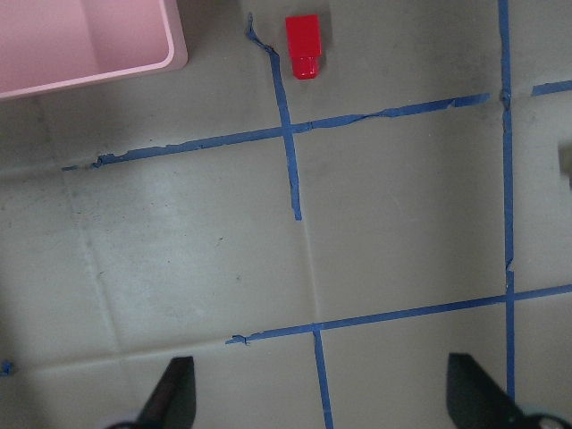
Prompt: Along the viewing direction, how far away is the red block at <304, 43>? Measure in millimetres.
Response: 402 mm

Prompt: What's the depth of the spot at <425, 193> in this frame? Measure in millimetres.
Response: 472 mm

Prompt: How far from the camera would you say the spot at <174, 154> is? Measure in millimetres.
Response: 456 mm

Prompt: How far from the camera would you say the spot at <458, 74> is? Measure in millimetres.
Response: 442 mm

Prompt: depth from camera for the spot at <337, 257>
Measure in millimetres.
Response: 488 mm

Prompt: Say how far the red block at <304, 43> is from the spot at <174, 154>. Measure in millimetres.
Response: 180 mm

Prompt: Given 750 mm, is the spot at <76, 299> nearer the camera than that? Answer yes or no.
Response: yes

